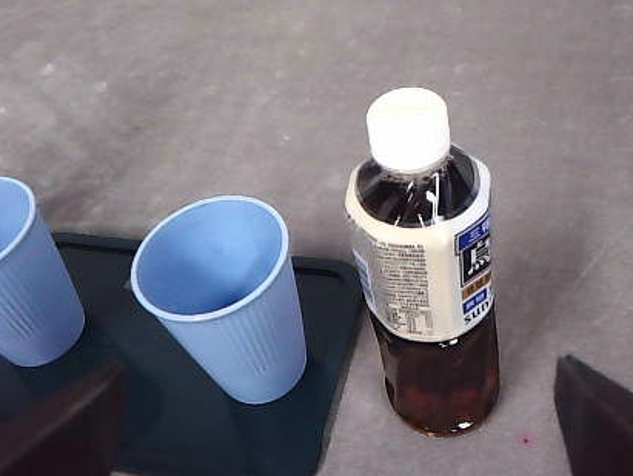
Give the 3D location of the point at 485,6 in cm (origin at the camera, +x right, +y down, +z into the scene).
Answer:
(16.0, -21.8, 64.5)

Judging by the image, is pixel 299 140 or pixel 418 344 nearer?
pixel 418 344

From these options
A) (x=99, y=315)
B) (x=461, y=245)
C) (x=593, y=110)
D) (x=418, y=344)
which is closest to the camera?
(x=461, y=245)

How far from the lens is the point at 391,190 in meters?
0.268

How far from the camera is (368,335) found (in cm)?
43.6

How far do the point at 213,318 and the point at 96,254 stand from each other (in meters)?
0.221

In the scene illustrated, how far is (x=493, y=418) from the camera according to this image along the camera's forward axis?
387 millimetres

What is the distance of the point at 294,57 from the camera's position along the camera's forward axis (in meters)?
0.644

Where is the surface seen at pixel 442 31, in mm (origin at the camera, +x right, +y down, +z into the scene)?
(117, -191, 633)

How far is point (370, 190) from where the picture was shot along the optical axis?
27.5cm

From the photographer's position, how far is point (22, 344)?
1.441 feet

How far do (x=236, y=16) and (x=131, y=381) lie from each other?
416mm

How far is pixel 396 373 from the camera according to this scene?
0.356 m

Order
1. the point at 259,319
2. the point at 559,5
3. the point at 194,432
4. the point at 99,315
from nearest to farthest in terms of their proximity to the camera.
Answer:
1. the point at 259,319
2. the point at 194,432
3. the point at 99,315
4. the point at 559,5

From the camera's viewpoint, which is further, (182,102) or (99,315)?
(182,102)

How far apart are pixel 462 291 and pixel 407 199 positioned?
2.13 inches

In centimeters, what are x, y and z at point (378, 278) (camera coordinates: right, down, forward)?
(2.6, 1.7, 29.3)

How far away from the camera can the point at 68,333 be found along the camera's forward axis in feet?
1.510

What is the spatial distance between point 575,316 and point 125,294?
0.298 metres

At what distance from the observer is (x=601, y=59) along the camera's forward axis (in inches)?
22.30

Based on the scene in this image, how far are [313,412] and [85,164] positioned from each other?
31.9 cm

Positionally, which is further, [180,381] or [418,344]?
[180,381]
